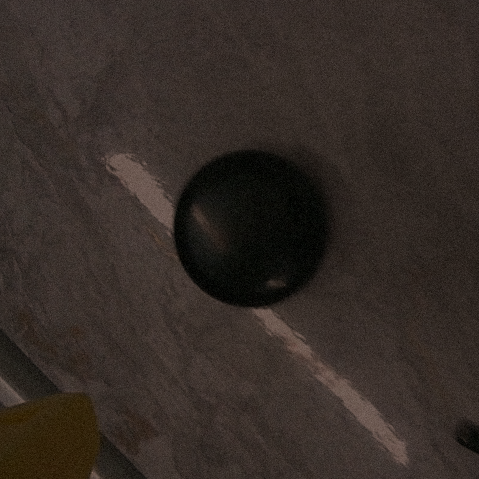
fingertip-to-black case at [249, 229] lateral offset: Left 19 mm
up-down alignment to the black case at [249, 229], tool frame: Up 12 mm
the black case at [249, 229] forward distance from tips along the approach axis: 61 mm
